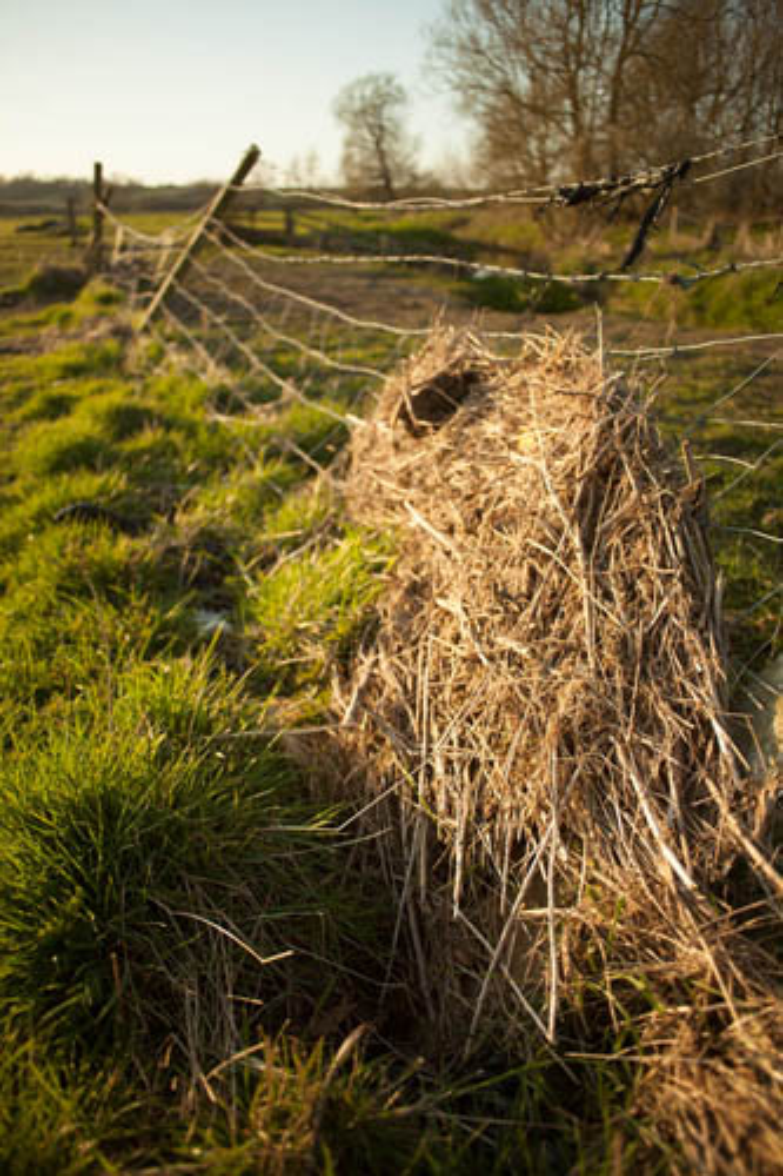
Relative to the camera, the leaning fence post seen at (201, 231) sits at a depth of 4.7 m.
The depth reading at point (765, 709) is 2.0 m.
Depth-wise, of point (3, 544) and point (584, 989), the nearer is point (584, 989).
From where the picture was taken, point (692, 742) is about 2.0 m away.
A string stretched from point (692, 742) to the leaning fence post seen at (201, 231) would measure 4.1 m.
